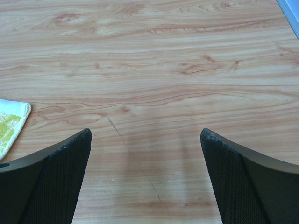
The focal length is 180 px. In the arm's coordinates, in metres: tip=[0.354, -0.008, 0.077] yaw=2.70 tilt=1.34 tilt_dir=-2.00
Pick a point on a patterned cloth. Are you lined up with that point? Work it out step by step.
Patterned cloth: pixel (10, 122)
Going straight down, the gripper lands at: (149, 154)
Gap right in the image ≈ -0.171 m
Gap up in the image ≈ 0.040 m
Image right, in the arm's axes = (cos(yaw), sin(yaw)) = (cos(2.70), sin(2.70)) = (-0.904, 0.427)
Image up, in the arm's axes = (-sin(yaw), cos(yaw)) = (-0.427, -0.904)
Move = gap right × image right + gap up × image up = -0.171 × (-0.904, 0.427) + 0.040 × (-0.427, -0.904) = (0.138, -0.109) m
Target = tip + move = (0.354, -0.008) + (0.138, -0.109) = (0.492, -0.117) m
Distance to move = √(0.138² + (-0.109)²) = 0.176 m
Lined up (within 0.02 m)? 0.176 ≥ 0.02, so no
